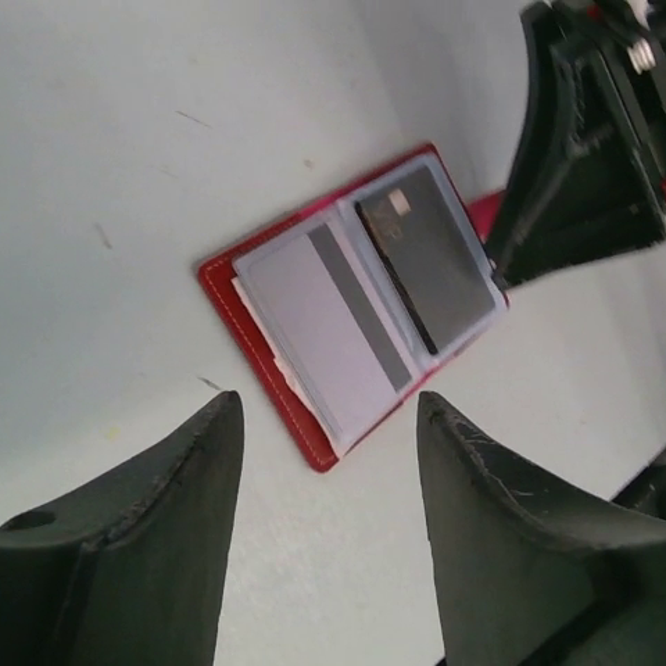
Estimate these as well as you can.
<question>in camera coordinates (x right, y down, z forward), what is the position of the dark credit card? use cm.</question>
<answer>(4.1, -5.4, 30.2)</answer>
